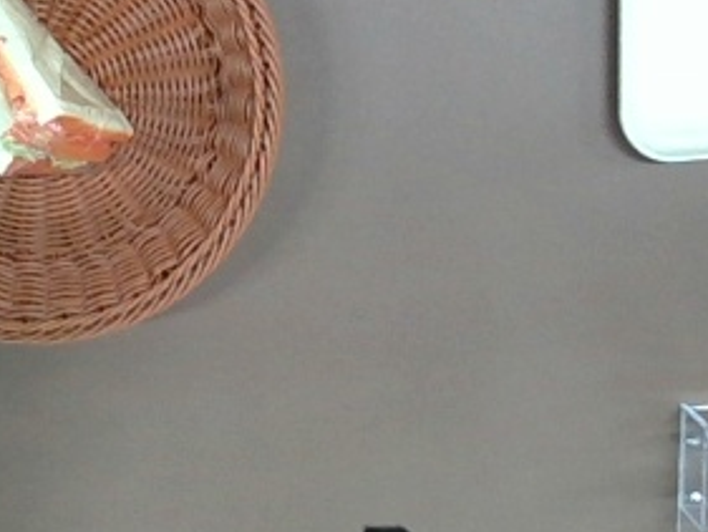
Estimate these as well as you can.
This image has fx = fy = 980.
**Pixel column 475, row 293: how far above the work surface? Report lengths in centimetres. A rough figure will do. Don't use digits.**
zero centimetres

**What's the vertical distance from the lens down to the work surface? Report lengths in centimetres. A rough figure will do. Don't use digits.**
sixty-one centimetres

